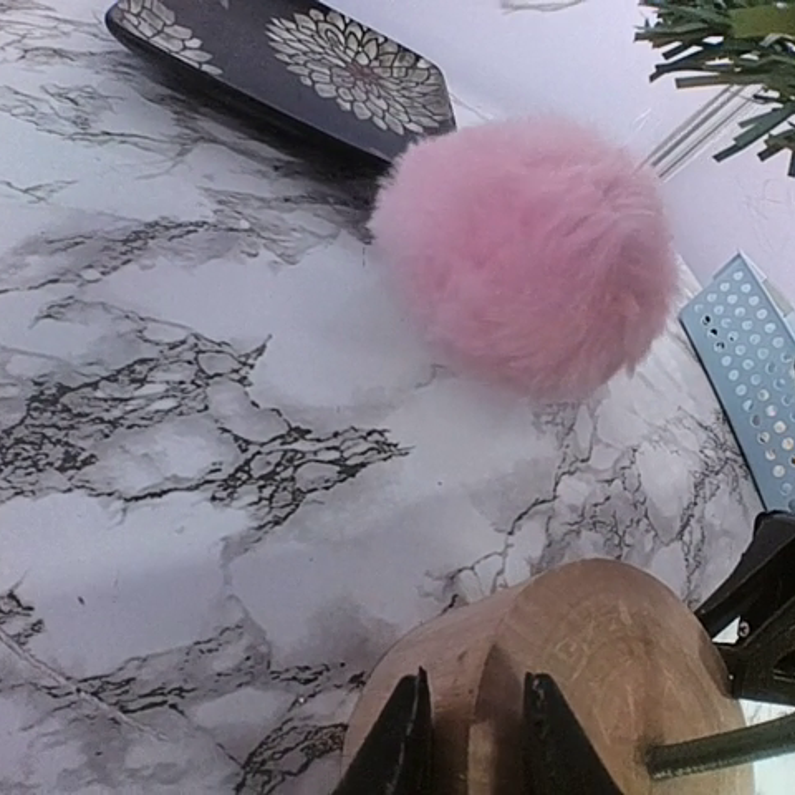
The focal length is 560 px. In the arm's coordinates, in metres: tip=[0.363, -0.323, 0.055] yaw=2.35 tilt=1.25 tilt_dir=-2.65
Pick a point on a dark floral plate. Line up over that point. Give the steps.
Dark floral plate: at (293, 65)
Going straight down, the gripper lands at: (477, 699)
Offset right in the image ≈ -0.097 m
Offset up in the image ≈ 0.300 m
Image right, in the arm's axes = (cos(yaw), sin(yaw)) = (cos(2.35), sin(2.35)) = (-0.703, 0.711)
Image up, in the arm's axes = (-sin(yaw), cos(yaw)) = (-0.711, -0.703)
Move = offset right × image right + offset up × image up = -0.097 × (-0.703, 0.711) + 0.300 × (-0.711, -0.703) = (-0.145, -0.280) m
Goal = tip + move = (0.363, -0.323) + (-0.145, -0.280) = (0.218, -0.603) m
Length of the move = √((-0.145)² + (-0.280)²) = 0.315 m
Lined up already (within 0.02 m)? 0.315 ≥ 0.02, so no
